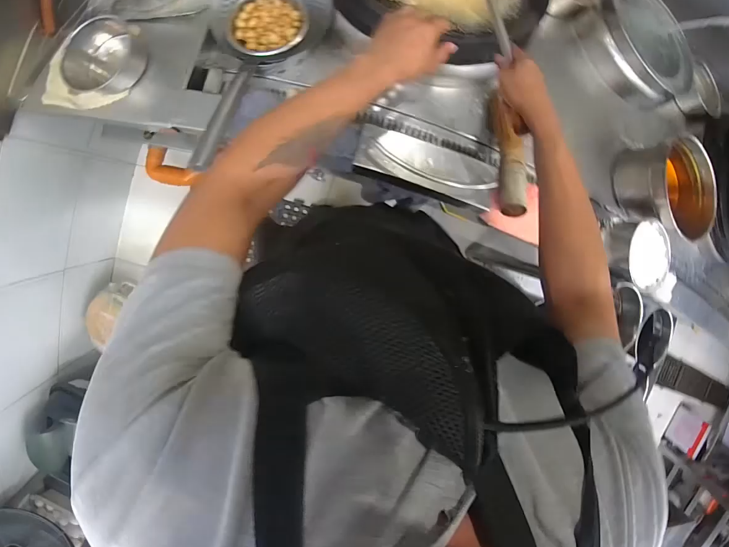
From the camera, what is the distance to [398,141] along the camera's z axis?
2.061 feet

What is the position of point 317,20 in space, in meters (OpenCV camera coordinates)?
(-0.067, -0.482, 0.598)

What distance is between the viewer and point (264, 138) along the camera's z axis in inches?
13.35

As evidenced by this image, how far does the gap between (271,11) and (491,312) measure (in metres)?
0.68

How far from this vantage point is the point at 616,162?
777 mm

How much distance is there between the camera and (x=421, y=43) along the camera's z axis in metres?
0.40

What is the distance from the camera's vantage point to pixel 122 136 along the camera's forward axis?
1.10 meters

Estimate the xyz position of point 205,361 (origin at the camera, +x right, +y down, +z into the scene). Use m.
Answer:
(-0.091, 0.051, 0.201)

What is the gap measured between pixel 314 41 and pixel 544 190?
49.3cm

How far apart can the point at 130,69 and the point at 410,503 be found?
813mm

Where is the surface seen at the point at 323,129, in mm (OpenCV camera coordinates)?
(-38, -148, 369)

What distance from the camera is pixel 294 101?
13.85 inches

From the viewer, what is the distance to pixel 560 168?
39.3 centimetres

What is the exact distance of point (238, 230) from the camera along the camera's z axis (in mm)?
300

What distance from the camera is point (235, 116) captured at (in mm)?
592

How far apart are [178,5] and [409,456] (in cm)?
83.2
